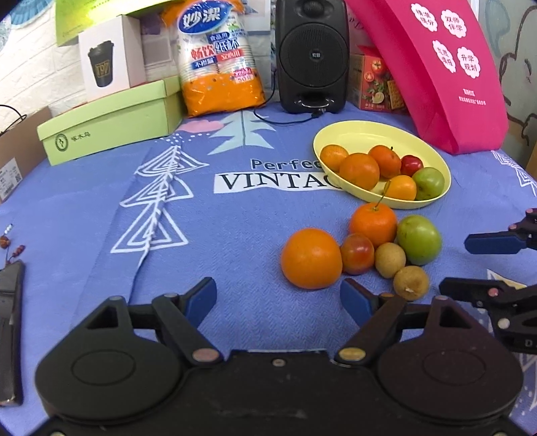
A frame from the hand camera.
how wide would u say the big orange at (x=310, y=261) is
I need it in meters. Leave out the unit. 0.041
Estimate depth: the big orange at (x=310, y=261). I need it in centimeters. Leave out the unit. 15.7
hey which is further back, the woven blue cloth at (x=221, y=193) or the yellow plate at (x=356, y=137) yellow plate
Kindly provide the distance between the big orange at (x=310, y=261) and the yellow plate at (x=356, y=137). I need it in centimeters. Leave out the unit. 25.8
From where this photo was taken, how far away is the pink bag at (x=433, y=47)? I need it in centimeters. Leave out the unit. 30.1
